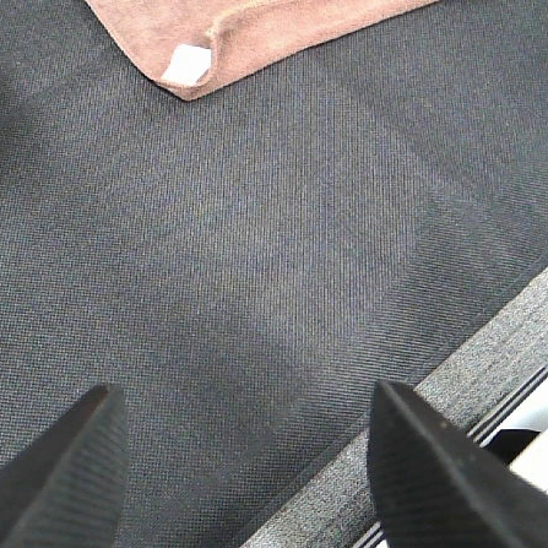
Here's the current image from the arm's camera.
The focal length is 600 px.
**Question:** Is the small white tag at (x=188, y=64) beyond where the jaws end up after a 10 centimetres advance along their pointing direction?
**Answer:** yes

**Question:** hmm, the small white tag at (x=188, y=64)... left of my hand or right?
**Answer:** Looks like left.

